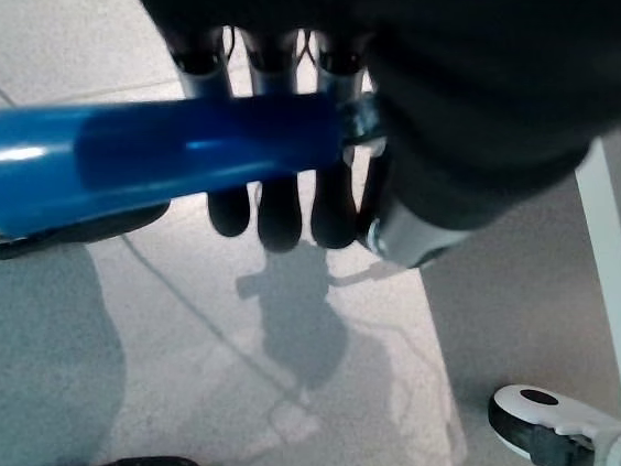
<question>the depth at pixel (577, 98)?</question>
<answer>0.06 meters.</answer>
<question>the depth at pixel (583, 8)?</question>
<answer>0.05 meters.</answer>
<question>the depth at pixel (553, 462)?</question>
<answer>0.35 meters.</answer>
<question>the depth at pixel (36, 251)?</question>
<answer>0.38 meters.</answer>
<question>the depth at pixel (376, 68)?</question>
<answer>0.07 meters.</answer>
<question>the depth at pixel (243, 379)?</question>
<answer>0.41 meters.</answer>
